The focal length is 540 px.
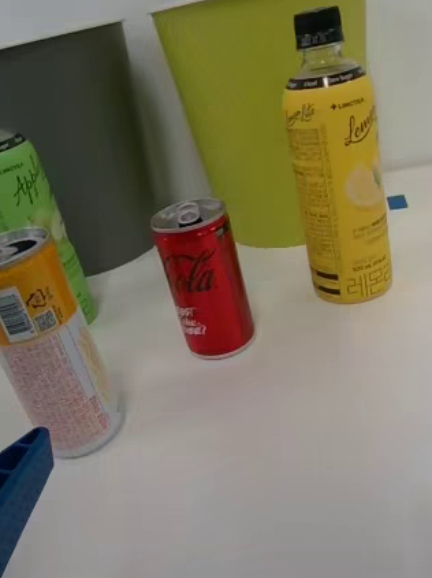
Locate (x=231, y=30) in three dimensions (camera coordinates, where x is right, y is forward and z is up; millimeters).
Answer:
(13, 422, 205)

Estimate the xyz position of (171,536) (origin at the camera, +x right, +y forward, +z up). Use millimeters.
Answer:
(-22, 270, -123)

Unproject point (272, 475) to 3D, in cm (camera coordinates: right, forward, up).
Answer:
(3.1, 28.7, -10.0)

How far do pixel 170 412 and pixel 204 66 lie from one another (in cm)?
28.7

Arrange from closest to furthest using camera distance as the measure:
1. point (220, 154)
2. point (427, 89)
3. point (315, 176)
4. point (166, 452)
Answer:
point (166, 452) < point (315, 176) < point (220, 154) < point (427, 89)

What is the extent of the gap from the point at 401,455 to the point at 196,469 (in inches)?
4.44

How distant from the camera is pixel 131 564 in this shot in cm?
26.2

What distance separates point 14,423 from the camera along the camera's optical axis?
0.380 meters

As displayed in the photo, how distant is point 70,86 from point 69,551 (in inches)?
15.25

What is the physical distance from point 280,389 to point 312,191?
139 mm

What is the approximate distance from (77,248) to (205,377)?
253mm

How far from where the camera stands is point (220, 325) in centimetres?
37.7

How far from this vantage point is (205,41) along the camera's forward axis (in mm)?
436

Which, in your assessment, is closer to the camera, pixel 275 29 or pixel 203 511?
pixel 203 511

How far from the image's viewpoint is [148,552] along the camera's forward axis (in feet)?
0.871

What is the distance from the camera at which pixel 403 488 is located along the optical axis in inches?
10.24

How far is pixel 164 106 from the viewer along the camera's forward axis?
636mm

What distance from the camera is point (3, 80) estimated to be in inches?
18.46

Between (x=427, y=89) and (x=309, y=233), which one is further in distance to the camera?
(x=427, y=89)

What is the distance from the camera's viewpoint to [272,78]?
438 mm

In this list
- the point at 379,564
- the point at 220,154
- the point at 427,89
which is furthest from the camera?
the point at 427,89

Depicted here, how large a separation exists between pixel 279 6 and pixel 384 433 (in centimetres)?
32.1

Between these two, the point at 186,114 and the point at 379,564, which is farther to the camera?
the point at 186,114
